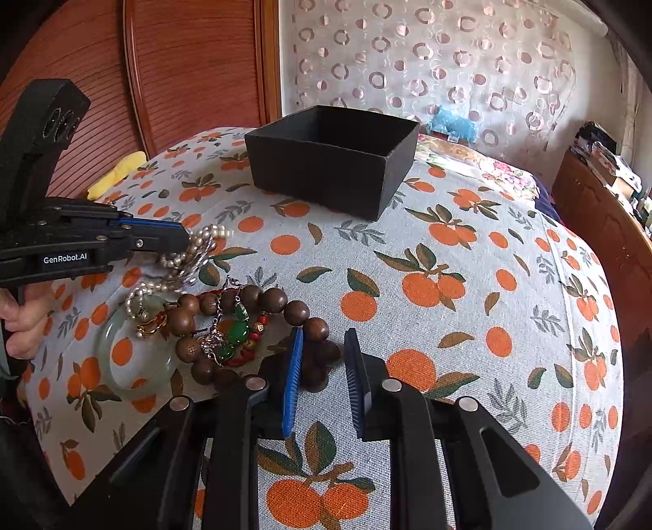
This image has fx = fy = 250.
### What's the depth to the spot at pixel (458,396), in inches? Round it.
4

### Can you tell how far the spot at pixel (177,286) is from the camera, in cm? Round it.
15

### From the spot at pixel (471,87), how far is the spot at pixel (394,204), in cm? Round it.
193

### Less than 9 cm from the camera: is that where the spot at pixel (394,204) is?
No

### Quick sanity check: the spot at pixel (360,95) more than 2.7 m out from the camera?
No

